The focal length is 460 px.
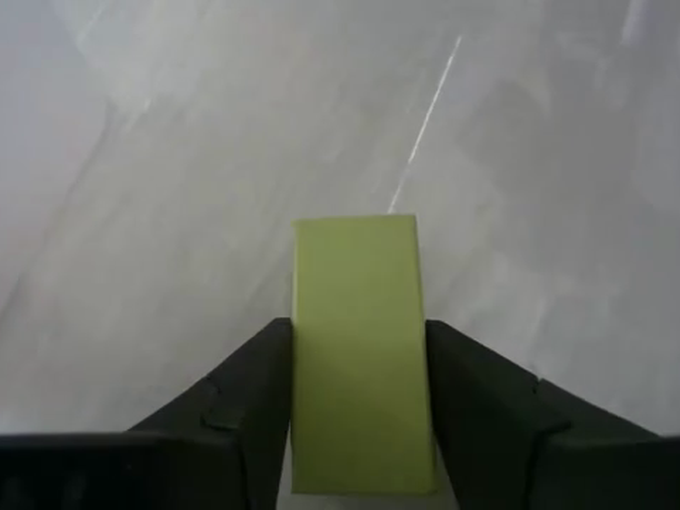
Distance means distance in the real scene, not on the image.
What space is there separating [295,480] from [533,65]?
0.120 metres

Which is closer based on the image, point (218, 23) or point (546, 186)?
point (546, 186)

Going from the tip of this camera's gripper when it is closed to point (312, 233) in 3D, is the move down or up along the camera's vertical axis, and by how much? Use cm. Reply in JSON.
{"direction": "up", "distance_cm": 2.5}

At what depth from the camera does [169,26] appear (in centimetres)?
14.4

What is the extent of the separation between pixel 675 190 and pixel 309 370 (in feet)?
0.314

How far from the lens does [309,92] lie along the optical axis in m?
0.131

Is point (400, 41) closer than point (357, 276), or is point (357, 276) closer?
point (357, 276)

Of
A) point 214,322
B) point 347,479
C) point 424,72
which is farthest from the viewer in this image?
point 424,72

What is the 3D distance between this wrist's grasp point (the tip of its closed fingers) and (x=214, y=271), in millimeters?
40

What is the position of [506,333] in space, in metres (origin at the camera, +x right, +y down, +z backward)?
(0.037, 0.017, -0.103)

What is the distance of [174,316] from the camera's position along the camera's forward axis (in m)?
0.110

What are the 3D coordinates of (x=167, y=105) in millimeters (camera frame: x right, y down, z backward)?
(-51, -44, -133)

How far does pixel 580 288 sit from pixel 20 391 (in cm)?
13.4

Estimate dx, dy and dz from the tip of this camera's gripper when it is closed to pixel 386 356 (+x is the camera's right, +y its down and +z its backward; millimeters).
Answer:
(5, 1, 15)

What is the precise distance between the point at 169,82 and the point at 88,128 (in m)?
0.027

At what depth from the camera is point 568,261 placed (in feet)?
0.354

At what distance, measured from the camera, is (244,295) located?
0.111 meters

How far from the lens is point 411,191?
11.7cm

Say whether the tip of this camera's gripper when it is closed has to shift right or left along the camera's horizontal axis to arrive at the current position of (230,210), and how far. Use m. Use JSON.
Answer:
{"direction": "left", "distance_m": 0.033}

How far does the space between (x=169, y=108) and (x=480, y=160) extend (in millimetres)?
89

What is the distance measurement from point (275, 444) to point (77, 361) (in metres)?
0.060

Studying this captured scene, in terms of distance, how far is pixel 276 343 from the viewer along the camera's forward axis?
0.089 metres

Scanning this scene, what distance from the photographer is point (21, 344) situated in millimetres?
110

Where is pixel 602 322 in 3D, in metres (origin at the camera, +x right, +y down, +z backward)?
(0.057, 0.015, -0.103)

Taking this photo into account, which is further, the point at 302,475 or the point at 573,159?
the point at 573,159

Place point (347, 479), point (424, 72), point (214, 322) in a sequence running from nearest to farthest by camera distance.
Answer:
point (347, 479)
point (214, 322)
point (424, 72)

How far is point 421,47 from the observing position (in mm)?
133
